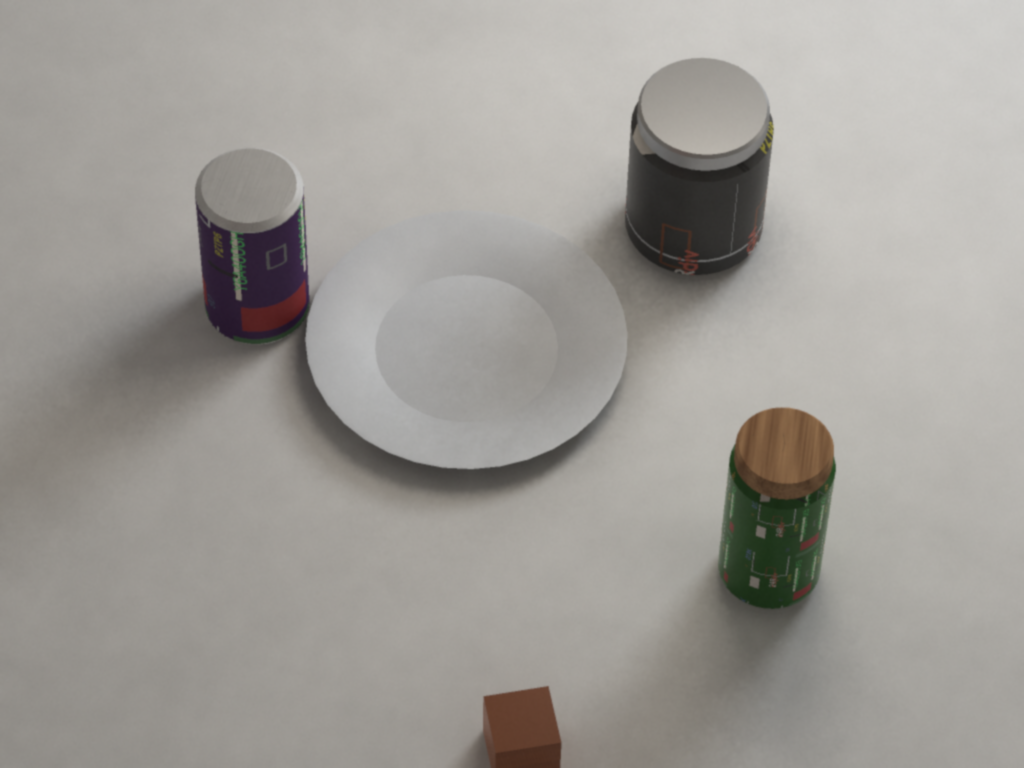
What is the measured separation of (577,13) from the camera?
2460 mm

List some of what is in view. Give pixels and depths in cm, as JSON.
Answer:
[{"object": "jar", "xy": [776, 508], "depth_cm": 209.1}]

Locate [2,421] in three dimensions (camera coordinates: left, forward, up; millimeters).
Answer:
(315, 2256, -23)

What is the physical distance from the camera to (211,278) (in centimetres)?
225.2

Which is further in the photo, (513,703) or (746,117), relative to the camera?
(746,117)

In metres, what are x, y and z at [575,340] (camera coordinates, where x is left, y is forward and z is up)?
(-0.040, 2.289, 0.027)

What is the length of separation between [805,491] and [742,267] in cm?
28.6

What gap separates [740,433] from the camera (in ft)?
6.88

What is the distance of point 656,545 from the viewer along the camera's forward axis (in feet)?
7.25

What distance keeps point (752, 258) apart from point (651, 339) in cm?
9.3

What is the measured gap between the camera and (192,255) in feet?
7.66

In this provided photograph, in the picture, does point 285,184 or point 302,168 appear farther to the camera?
point 302,168

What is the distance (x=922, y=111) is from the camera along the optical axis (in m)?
2.41

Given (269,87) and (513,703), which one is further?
(269,87)

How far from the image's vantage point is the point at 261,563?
219.8 cm

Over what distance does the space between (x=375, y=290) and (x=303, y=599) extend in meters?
0.23

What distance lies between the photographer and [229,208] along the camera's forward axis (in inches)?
86.67

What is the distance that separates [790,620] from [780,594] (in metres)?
0.02
